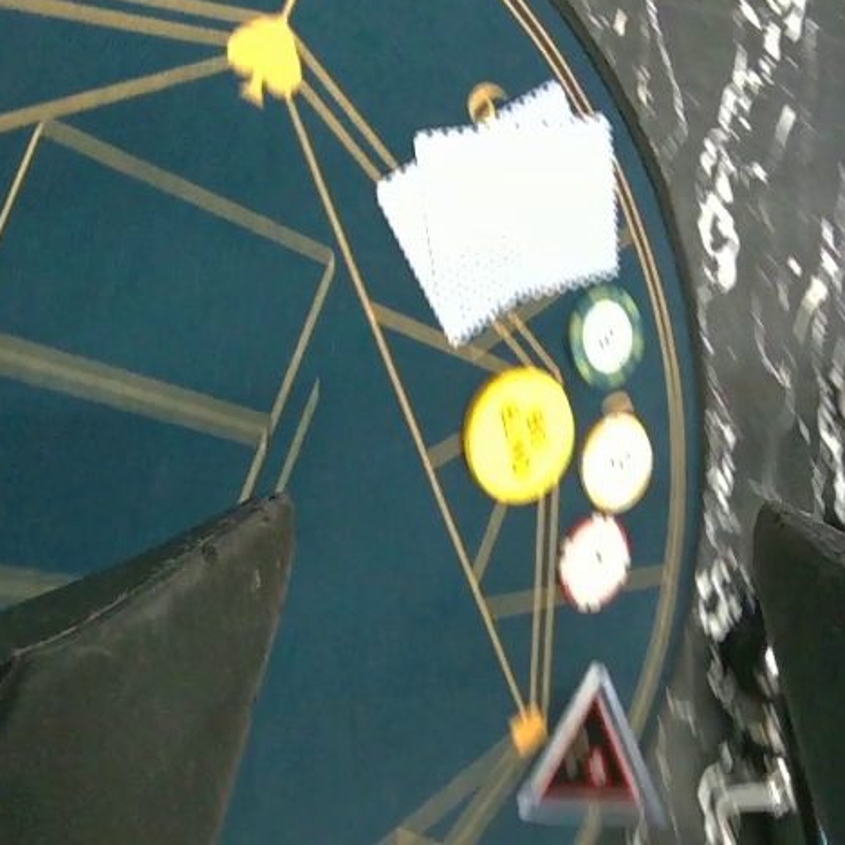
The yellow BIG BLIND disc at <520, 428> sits 6.4 in from the gripper's fingertips.
